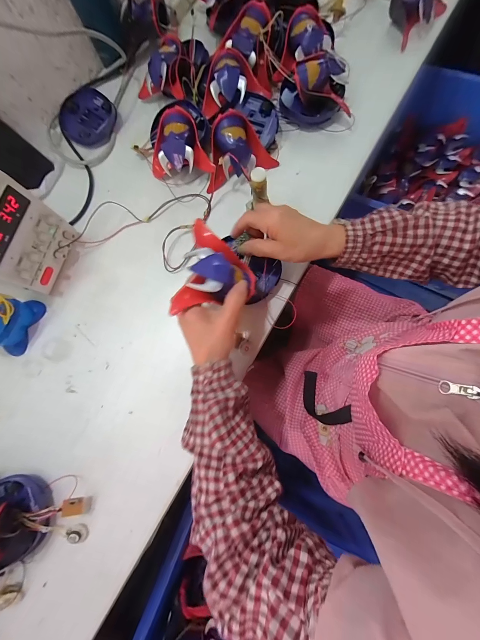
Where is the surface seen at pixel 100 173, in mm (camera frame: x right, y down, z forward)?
(-266, -278, 496)

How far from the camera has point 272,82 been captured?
47.4cm

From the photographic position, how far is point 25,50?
0.439 metres

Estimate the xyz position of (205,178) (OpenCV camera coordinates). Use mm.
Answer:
(-61, -255, 469)

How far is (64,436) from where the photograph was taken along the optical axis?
0.393 meters

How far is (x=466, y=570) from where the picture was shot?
0.136 metres

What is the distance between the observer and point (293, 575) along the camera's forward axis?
209 millimetres

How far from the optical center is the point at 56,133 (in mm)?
525

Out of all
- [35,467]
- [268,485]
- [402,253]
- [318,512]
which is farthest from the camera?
[318,512]

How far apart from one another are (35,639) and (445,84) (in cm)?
125.2

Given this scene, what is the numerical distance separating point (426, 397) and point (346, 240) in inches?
7.43

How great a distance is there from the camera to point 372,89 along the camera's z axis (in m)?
0.493

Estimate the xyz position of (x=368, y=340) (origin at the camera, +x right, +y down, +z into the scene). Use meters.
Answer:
(0.233, 0.037, 0.472)

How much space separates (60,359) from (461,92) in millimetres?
1034

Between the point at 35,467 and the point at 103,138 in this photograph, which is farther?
the point at 103,138

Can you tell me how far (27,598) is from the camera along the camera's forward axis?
0.352 metres

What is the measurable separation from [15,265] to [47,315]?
9.6 cm

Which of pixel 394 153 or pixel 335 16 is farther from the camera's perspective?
pixel 394 153

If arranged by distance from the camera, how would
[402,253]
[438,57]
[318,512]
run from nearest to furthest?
[402,253], [318,512], [438,57]

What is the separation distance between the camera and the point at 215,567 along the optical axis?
23.0 cm

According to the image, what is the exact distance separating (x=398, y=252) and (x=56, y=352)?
1.718 feet

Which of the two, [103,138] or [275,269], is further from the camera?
[103,138]

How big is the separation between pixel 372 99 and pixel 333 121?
13.8 centimetres
